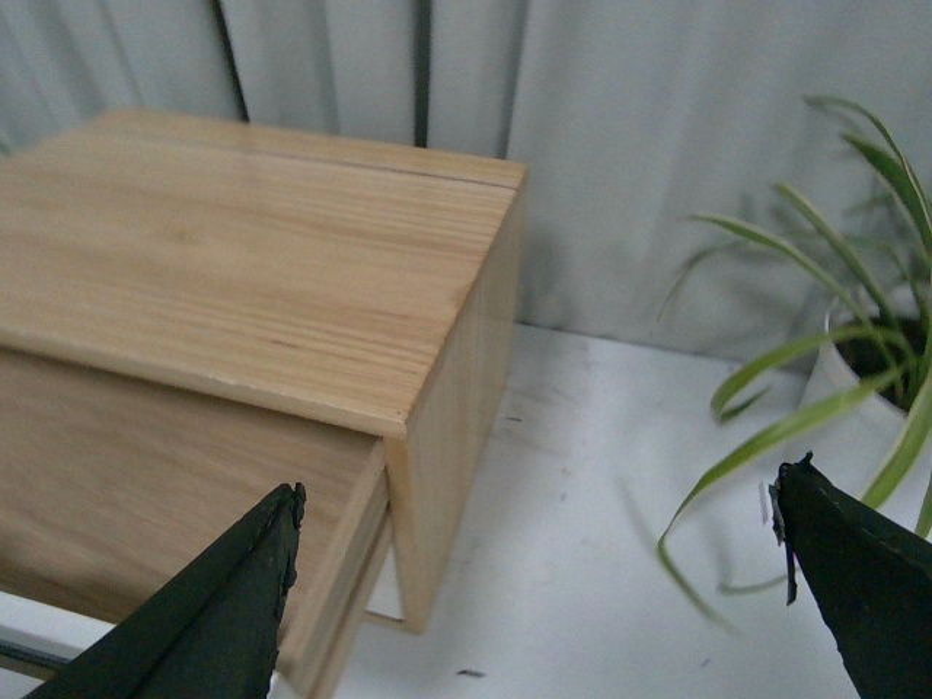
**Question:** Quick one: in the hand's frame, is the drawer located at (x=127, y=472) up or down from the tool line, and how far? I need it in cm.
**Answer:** 14 cm down

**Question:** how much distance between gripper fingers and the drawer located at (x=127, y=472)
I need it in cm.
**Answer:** 29 cm

